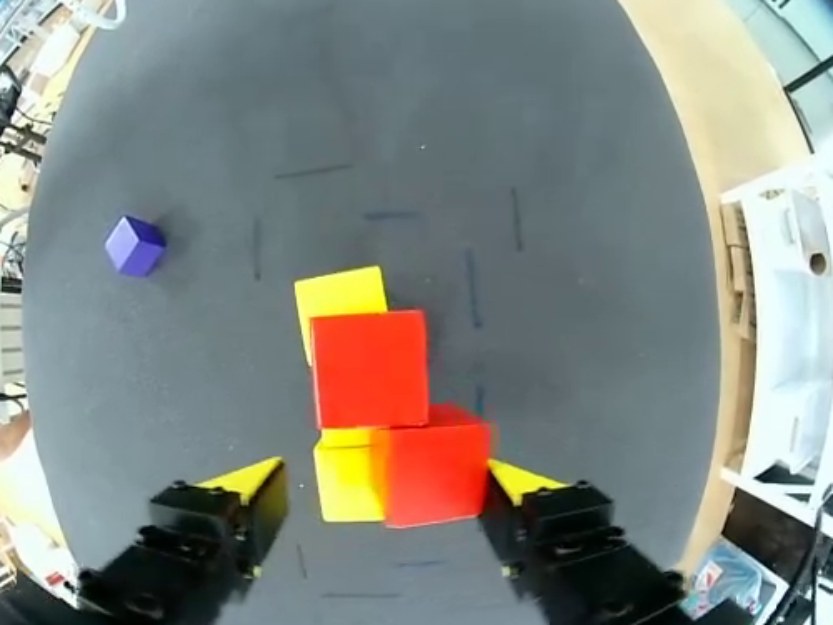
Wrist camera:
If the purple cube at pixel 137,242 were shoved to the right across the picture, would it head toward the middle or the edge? the middle
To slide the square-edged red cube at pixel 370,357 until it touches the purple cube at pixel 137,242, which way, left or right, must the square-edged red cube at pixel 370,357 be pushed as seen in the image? left
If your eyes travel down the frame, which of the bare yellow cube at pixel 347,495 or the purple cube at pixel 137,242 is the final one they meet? the bare yellow cube
